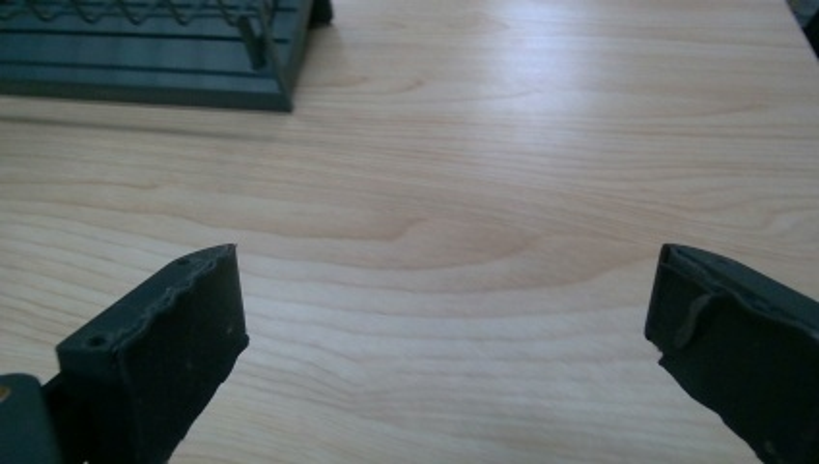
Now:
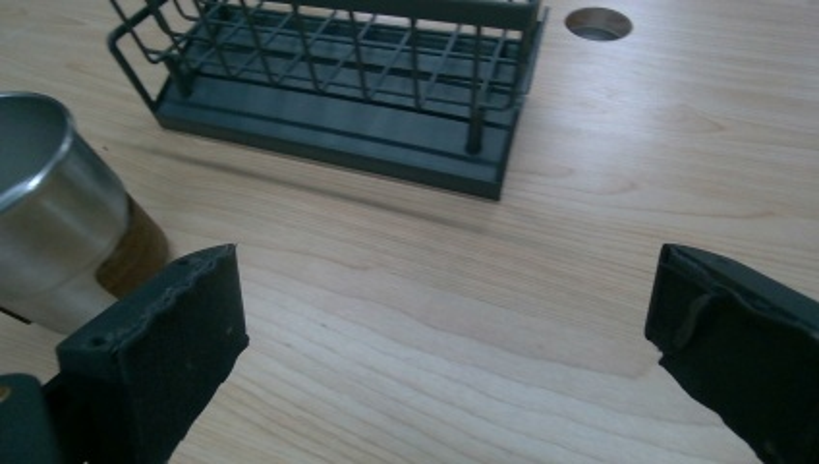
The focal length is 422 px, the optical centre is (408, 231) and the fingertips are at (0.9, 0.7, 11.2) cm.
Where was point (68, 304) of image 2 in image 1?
out of view
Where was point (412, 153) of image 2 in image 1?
[199, 79]
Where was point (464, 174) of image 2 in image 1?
[248, 90]
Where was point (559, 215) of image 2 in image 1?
[347, 116]
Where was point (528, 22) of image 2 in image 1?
out of view
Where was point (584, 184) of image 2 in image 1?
[374, 88]
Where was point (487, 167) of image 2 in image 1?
[269, 79]
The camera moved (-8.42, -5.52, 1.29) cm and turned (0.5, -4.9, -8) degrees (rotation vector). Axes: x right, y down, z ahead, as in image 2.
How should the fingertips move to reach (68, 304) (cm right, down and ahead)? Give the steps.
Same point in image 1: out of view, so can't triangulate
Estimated depth ≈ 17.2 cm
Right of the camera = (x - centre x) × depth / focal length = (68 - 408) × 17.2 / 422 = -13.9 cm
Down from the camera = (y - centre y) × depth / focal length = (304 - 231) × 17.2 / 422 = 3.0 cm
From the fingertips = (right, down, depth) - fingertips = (-13.9, 3.0, 17.2) - (0.9, 0.7, 11.2) = (-14.8, 2.3, 6.0) cm
Would closing now pinch that exact spot? no
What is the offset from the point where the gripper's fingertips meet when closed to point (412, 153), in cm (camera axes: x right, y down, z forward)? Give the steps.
Same point in image 1: (199, 79)
Lens distortion: small
With the camera's turn undone = (199, 79) rotated by (-0.5, 4.9, 8) degrees = (264, 64)
Parallax in x = 264 - 412 = -148 px
Pixels from centre = 264 - 408 = -144 px
Depth = (focal length × move right - pixels from centre × move ahead) / parallax = (422 × (-8.42) - (-144) × 1.29) / (-148) = (-3553.24 - (-185.76)) / (-148) = -3367.48 / (-148) = 22.8 cm
Right of the camera = (x - centre x) × depth / focal length = (412 - 408) × 22.8 / 422 = 0.2 cm
Down from the camera = (y - centre y) × depth / focal length = (153 - 231) × 22.8 / 422 = -4.2 cm
From the fingertips = (right, down, depth) - fingertips = (0.2, -4.2, 22.8) - (0.9, 0.7, 11.2) = (-0.7, -4.9, 11.6) cm
Would closing now pinch that exact spot? no
